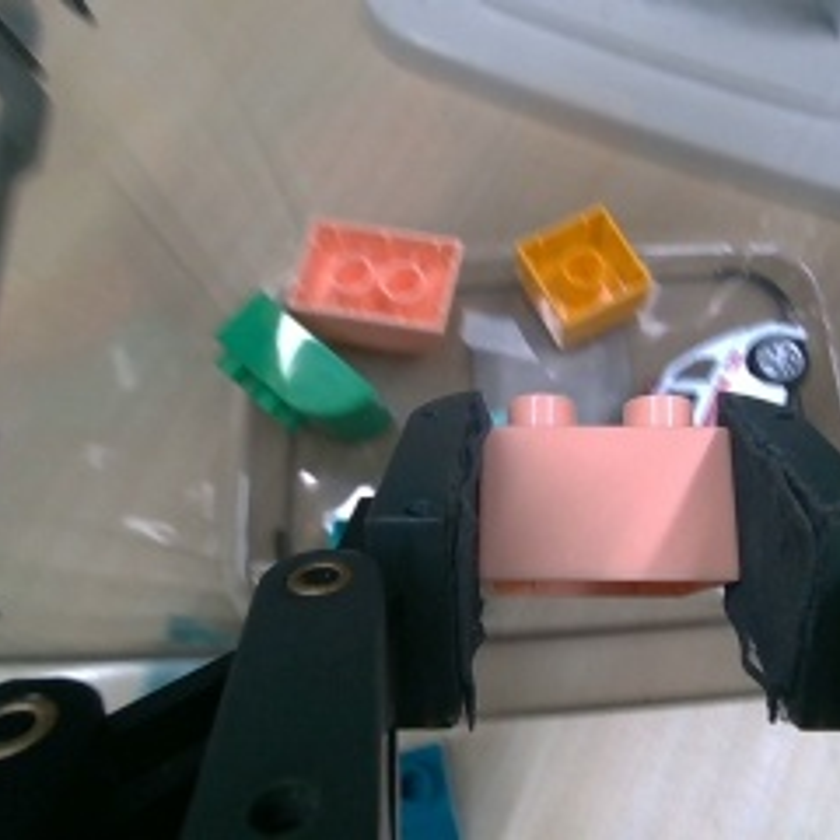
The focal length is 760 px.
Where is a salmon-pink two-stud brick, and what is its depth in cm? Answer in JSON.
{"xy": [600, 505], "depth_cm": 10.1}
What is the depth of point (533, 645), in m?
0.224
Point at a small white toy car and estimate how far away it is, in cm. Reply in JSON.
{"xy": [740, 358], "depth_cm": 21.0}
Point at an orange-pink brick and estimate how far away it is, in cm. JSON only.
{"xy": [376, 281], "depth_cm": 23.1}
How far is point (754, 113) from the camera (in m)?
0.281
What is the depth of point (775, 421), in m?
0.099
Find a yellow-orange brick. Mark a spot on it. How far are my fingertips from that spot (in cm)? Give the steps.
Where the fingertips would meet: pixel (599, 470), depth ≈ 11.4 cm
Yellow-orange brick: pixel (586, 274), depth ≈ 24.3 cm
Ahead = object depth - fingertip depth = 24.3 - 11.4 = 12.9 cm
Right of the fingertips ≈ 0.7 cm
Down from the fingertips ≈ -5.4 cm
Distance = sqrt(ahead^2 + right^2 + down^2) = sqrt(12.9^2 + 0.7^2 + (-5.4)^2) = 14.0 cm
